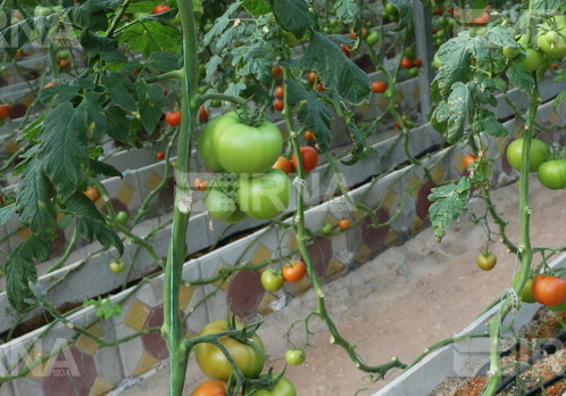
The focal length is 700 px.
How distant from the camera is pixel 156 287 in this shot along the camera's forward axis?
10.8ft

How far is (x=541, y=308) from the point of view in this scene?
2.98m

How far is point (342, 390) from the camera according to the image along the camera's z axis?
9.67ft

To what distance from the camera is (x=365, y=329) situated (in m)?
3.42

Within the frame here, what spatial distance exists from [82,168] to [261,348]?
1.24 ft

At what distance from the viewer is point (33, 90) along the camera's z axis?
502 centimetres

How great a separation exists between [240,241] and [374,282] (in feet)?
2.67

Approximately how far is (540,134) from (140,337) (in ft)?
9.35

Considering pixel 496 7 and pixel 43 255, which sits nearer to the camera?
pixel 43 255

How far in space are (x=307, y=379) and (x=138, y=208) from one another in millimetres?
1834

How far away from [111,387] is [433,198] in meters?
1.90

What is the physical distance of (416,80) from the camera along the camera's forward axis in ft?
18.5

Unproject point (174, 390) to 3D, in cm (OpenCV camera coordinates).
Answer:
(-13, 24, 89)

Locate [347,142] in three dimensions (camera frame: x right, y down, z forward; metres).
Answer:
(0.49, -0.42, 5.28)

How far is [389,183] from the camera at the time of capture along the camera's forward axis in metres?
4.04

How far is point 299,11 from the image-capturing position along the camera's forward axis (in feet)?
3.33

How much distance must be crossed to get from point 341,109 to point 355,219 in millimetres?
2457

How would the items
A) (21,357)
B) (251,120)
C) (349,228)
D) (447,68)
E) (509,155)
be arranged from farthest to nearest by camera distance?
(349,228), (21,357), (509,155), (447,68), (251,120)

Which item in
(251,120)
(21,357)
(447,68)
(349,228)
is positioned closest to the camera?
(251,120)

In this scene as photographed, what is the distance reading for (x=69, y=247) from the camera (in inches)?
127

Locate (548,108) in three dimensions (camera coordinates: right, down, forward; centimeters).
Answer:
(191, -64, 484)

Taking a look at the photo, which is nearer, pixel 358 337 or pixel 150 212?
pixel 358 337

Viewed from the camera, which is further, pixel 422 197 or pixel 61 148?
pixel 422 197
